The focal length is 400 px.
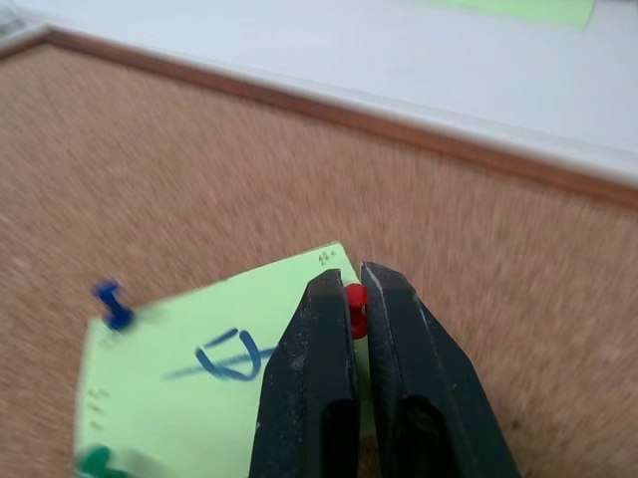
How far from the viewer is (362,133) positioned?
0.592ft

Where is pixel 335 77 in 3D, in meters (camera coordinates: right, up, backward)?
(0.014, 0.096, -0.231)

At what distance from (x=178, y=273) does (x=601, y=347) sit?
12.9 centimetres

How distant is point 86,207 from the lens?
0.491 feet

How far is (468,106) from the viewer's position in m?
0.212

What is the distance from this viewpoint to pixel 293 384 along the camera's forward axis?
0.064m

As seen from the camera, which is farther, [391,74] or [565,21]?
[565,21]

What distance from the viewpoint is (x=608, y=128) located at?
199mm

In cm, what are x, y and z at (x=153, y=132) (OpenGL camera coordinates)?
(-7.4, 5.0, -18.2)

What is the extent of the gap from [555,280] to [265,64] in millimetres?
202

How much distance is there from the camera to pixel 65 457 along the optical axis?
0.094m

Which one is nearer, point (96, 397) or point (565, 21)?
point (96, 397)

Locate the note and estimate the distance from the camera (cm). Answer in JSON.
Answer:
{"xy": [200, 388], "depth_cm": 10.4}

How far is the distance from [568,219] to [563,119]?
9.0 cm

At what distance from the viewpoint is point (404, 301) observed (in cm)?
8.0

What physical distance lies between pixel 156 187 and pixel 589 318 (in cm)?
15.8

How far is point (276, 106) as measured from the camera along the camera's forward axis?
195 mm

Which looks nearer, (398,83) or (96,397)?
(96,397)
